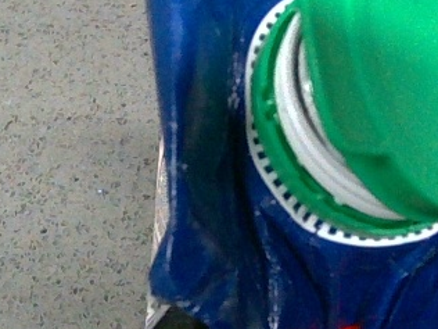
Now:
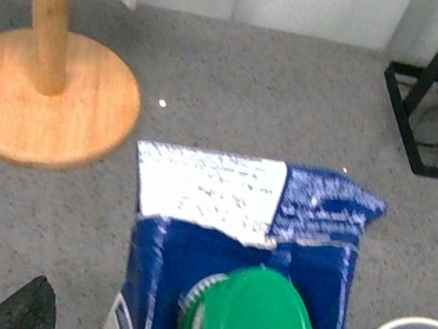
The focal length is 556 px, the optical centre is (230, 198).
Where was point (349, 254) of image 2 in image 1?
moved
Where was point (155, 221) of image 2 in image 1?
moved
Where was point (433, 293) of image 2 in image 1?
out of view
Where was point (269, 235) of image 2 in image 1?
moved
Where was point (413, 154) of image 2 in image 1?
out of view
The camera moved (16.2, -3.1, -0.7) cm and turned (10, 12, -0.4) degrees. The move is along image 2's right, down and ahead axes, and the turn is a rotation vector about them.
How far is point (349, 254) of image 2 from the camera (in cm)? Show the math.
In image 1: it moved, so can't triangulate
Depth by eye ≈ 13.4 cm
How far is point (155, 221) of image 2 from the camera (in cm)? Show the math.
In image 1: it moved, so can't triangulate
Depth by eye ≈ 12.4 cm
